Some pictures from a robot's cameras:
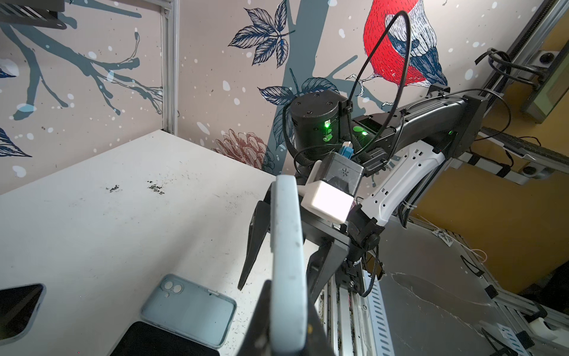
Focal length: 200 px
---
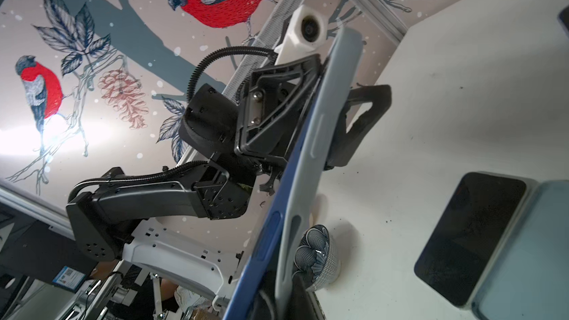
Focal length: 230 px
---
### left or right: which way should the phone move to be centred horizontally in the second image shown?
Left

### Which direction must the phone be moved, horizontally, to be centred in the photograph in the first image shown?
Right

